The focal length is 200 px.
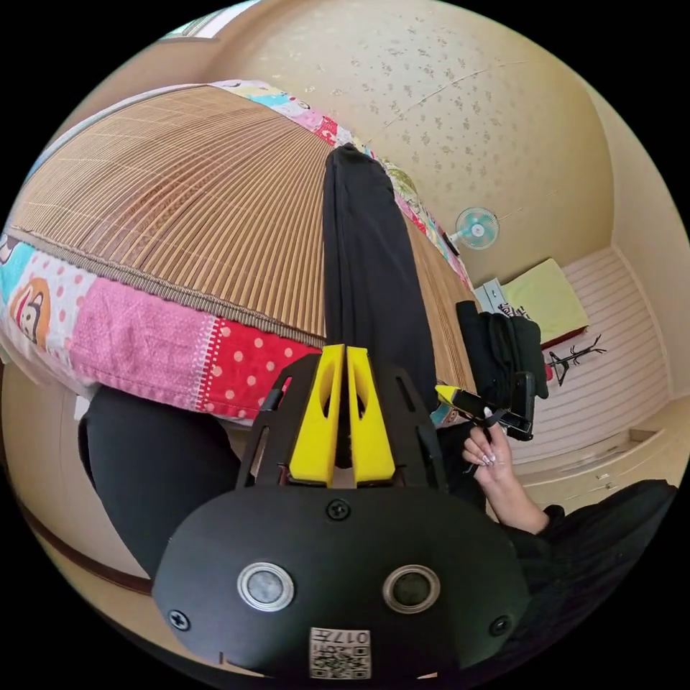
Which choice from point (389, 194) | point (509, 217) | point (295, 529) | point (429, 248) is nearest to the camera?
point (295, 529)

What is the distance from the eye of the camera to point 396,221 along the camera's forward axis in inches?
20.53

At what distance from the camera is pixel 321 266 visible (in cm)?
30.4

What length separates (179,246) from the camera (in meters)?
0.161

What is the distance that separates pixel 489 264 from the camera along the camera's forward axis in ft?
7.216

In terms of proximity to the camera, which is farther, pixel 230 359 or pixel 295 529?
pixel 230 359

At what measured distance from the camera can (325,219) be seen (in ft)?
1.130

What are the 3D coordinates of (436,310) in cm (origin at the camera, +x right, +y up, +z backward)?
(31.2, 15.6, -67.6)

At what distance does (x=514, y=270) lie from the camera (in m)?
2.214

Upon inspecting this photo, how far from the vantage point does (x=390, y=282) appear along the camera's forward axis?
395mm

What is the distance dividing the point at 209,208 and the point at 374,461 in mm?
339

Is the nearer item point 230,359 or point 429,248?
point 230,359

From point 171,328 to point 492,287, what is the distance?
10.846ft

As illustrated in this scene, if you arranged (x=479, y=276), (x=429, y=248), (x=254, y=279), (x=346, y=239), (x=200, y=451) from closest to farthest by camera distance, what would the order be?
(x=200, y=451), (x=254, y=279), (x=346, y=239), (x=429, y=248), (x=479, y=276)

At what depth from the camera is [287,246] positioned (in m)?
0.268

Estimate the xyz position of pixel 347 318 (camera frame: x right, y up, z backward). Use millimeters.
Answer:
(-2, 49, -276)

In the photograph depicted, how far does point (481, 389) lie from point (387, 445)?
85.6cm

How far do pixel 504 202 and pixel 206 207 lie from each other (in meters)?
2.591

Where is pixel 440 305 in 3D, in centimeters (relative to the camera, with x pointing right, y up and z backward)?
(35.2, 18.6, -72.6)

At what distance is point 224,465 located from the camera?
0.174 metres

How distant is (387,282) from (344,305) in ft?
0.506

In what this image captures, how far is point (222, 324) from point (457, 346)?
75.4 cm

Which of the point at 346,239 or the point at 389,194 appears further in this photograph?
the point at 389,194
